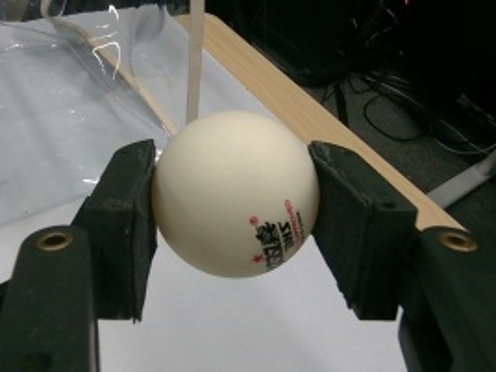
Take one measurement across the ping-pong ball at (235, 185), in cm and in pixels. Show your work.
Physical span ≈ 3.7 cm
Opposite edges: (235, 111), (235, 276)
Apparent span = 276 − 111 = 165 px
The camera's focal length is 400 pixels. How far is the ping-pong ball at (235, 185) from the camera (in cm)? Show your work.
Depth = focal length × physical span ÷ apparent span = 400 × 3.7 ÷ 165 = 9.0 cm
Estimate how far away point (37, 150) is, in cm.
33.5
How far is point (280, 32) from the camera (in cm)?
159.7
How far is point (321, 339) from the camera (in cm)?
26.9
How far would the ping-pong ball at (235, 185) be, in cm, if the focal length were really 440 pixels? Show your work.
Depth = focal length × physical span ÷ apparent span = 440 × 3.7 ÷ 165 = 9.9 cm
